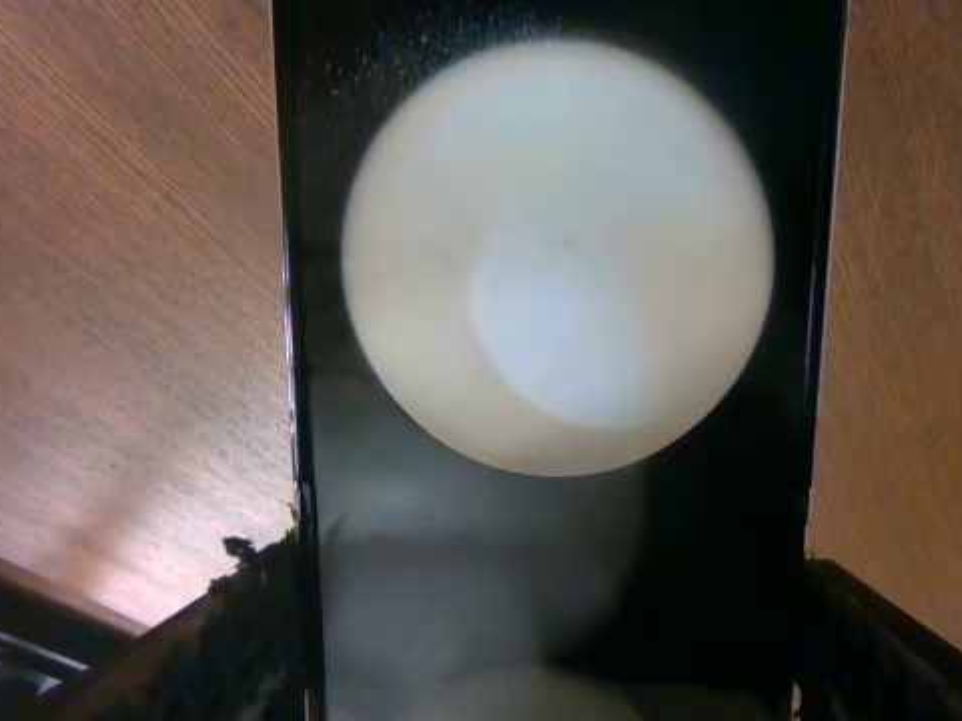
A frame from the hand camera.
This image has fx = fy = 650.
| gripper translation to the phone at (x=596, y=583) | right 5 millimetres / up 4 millimetres / back 2 millimetres |
